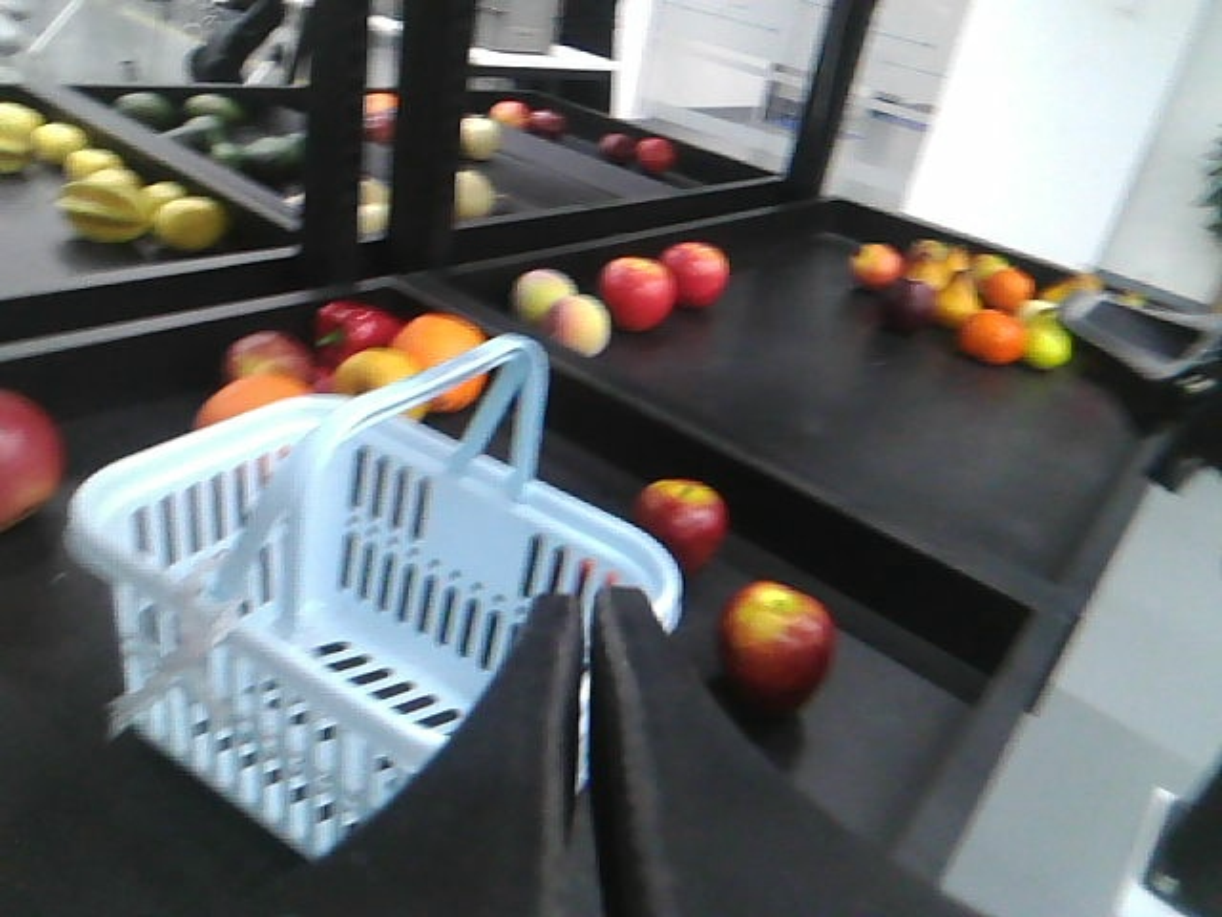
How wide should I open the fingers to get around the red apple at <778, 631>? (in cm)
7.1 cm

What is the true 3D distance from the basket at <325, 564> to the red apple at <778, 631>? (in cm)
30.3 cm

Which is farther from the spot the photo was taken from, the basket or the red pepper?
The red pepper

